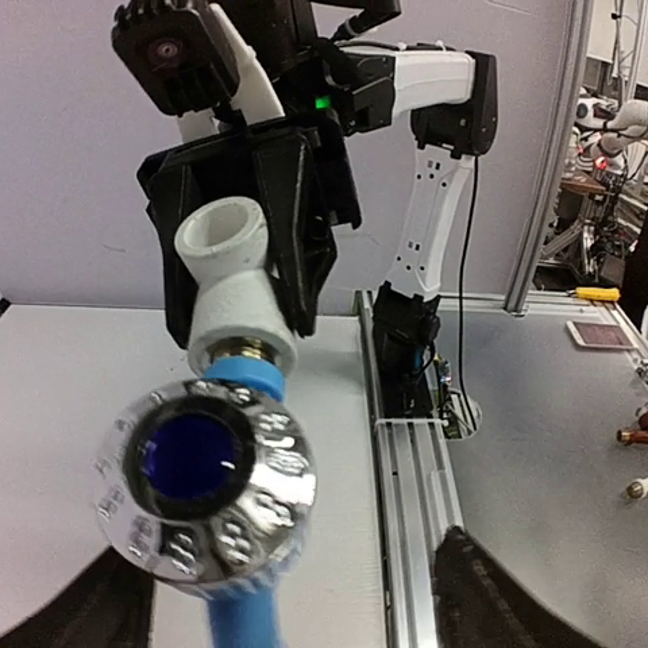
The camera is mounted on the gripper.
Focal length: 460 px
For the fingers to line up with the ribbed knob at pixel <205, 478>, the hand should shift 16 mm left.
